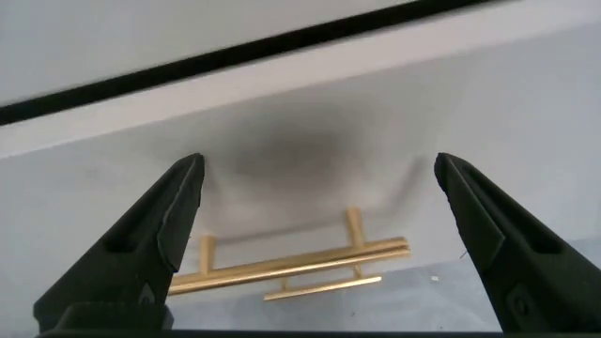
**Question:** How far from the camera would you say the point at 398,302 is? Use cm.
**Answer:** 57.5 centimetres

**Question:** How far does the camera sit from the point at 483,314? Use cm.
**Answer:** 50.2 centimetres

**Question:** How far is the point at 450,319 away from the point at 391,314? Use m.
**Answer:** 0.101 metres

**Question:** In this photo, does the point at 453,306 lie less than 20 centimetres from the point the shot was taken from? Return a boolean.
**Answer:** false

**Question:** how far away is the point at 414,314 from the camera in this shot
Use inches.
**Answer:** 21.7 inches

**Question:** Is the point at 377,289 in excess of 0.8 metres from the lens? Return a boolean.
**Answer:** false

